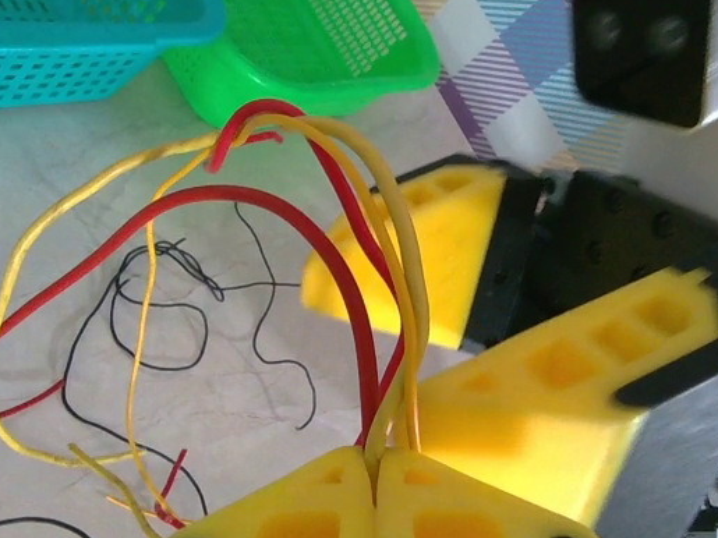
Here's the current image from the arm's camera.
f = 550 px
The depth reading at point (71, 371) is 30.1 centimeters.
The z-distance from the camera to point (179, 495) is 30.6 centimeters.
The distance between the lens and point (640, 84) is 12.6 centimeters.
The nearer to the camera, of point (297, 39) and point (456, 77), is point (297, 39).
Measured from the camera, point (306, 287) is 14.1 centimeters away.
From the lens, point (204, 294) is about 37.1 centimeters away.
